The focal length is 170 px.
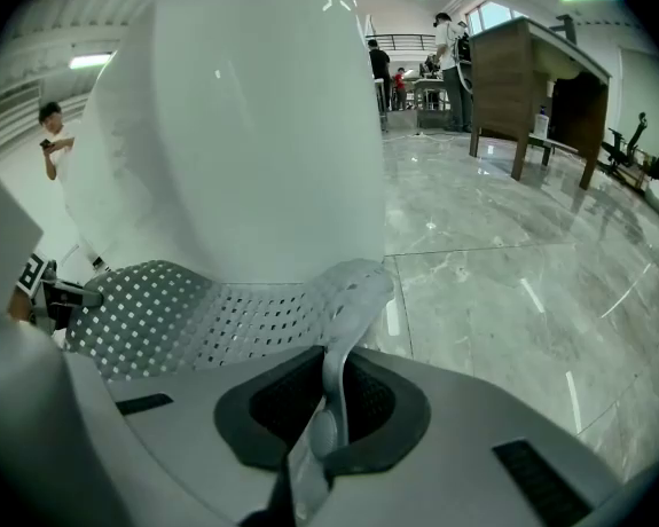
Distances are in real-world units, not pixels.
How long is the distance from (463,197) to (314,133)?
1.822ft

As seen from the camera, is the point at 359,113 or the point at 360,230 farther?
the point at 360,230

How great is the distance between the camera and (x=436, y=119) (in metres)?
2.055

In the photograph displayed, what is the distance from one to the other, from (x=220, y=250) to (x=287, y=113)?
11.12 inches

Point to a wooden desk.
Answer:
[532,78]

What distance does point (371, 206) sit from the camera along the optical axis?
25.3 centimetres

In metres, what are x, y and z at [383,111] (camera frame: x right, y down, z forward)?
(0.859, -2.401, 2.142)

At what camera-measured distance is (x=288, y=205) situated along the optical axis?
0.791 feet

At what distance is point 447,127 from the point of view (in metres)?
1.891

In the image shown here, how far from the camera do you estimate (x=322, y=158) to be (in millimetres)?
193

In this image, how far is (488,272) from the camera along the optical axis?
0.883 feet

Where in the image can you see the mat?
[183,314]

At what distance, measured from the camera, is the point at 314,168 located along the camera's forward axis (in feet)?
0.663

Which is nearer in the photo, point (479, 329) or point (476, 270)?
point (479, 329)

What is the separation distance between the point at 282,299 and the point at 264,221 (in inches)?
5.51

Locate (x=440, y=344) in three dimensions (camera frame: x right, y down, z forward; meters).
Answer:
(0.159, 0.117, 0.212)

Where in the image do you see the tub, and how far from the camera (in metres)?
(241, 119), 0.158 metres

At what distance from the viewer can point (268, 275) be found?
0.353 meters

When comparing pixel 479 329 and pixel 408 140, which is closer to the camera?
pixel 479 329

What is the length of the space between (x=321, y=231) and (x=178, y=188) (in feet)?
0.865
